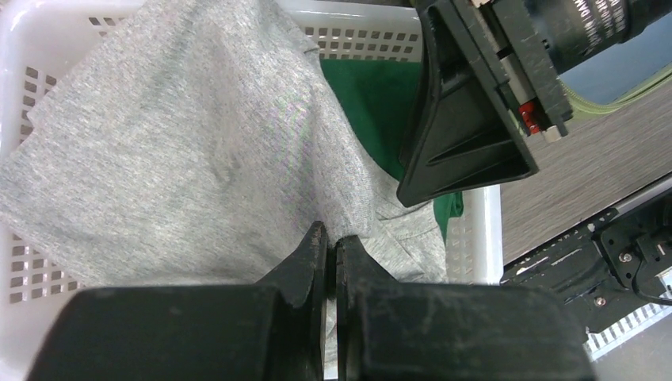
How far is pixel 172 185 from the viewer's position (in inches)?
8.50

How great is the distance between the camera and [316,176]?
0.516ft

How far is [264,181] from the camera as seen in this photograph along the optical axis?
19.3cm

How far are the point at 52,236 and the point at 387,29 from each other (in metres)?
0.267

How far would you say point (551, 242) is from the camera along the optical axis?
36.7 cm

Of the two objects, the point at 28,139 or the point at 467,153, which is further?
the point at 28,139

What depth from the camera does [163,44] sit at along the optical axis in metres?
0.207

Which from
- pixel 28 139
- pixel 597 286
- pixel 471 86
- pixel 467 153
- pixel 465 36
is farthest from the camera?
pixel 597 286

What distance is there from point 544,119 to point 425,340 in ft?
0.553

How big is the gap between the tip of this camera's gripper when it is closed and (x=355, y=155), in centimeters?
3.6

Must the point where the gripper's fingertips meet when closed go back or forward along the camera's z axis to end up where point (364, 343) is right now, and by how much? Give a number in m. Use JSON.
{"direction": "back", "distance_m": 0.118}

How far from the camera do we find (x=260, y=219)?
0.698 ft

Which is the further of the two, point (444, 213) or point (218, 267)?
point (444, 213)

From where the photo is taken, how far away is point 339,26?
0.259m

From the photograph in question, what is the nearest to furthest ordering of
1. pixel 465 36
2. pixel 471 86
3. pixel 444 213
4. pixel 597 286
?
pixel 465 36
pixel 471 86
pixel 444 213
pixel 597 286

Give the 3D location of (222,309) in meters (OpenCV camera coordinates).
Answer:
(-0.011, 0.011, 0.032)

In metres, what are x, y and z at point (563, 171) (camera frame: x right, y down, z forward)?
(0.251, -0.023, 0.375)

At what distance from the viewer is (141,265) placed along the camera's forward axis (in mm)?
219

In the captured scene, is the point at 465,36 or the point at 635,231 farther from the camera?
the point at 635,231

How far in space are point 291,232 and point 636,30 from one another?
18.7cm

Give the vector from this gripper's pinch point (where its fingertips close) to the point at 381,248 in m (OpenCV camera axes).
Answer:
(0.036, 0.023, 0.100)

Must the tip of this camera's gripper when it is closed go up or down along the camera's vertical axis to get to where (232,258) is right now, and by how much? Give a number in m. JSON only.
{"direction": "down", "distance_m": 0.026}

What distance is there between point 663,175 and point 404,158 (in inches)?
14.12

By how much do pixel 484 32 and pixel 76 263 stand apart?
25.3 cm

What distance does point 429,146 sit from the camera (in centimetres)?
18.6

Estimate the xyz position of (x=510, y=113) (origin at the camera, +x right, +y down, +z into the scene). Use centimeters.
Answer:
(8.6, -3.9, 16.7)

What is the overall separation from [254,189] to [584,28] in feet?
0.583
